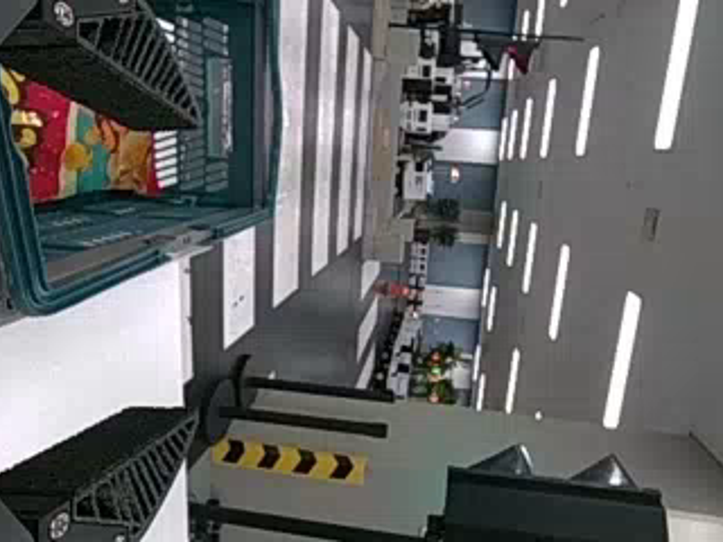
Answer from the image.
Query: Give me the range from the camera to the surface at (120, 351).
A: 1.2 ft
B: 1.7 ft
C: 0.6 ft
D: 0.8 ft
Result: B
Query: Give me the range from the camera to the surface at (195, 184).
A: 3.3 ft
B: 7.0 ft
C: 1.5 ft
Result: C
Query: Give me the range from the camera to the surface at (561, 455).
A: 3.4 ft
B: 2.1 ft
C: 8.6 ft
D: 5.4 ft
Result: C
